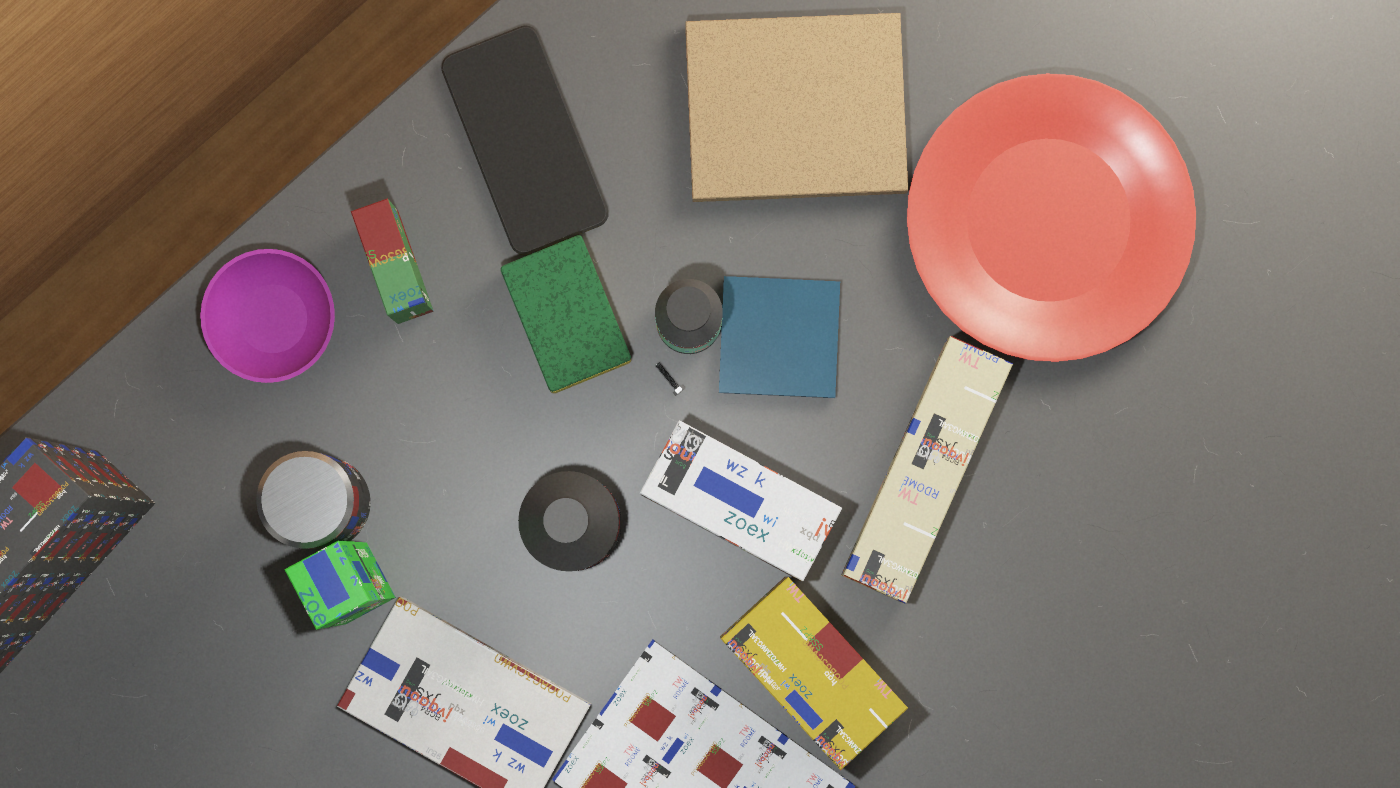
The box seen at column 392, row 261 has a depth from the camera of 2.21 m.
Measured in 3D, the distance from the box seen at column 392, row 261 to the point at column 4, row 417 is 0.88 m.
In this image, the depth of the can seen at column 312, row 500 is roughly 2.16 m.
Of the two, the point at column 250, row 198 and the plate seen at column 1051, row 217, the farther is the point at column 250, row 198.
The straight-line distance between the plate seen at column 1051, row 217 and the sponge seen at column 566, row 314 is 0.35 m.
